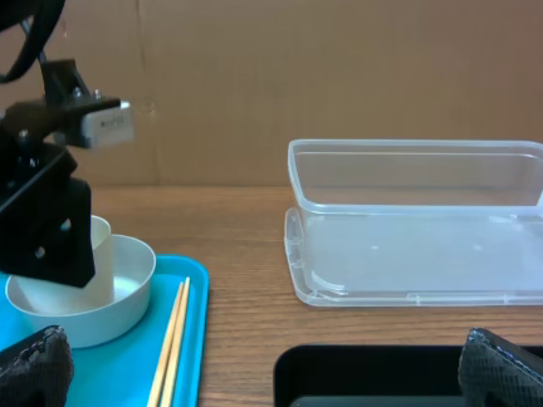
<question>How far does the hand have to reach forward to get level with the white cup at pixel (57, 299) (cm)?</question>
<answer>17.5cm</answer>
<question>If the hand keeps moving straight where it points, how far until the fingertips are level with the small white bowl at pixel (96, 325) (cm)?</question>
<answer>17.8cm</answer>
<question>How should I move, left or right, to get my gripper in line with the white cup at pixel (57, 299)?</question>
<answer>Left</answer>
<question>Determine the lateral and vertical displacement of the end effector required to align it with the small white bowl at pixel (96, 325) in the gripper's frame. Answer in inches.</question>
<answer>Left: 5.3in, down: 6.1in</answer>
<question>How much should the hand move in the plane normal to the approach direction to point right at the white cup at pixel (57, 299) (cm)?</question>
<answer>Left: 15.8cm, down: 12.6cm</answer>
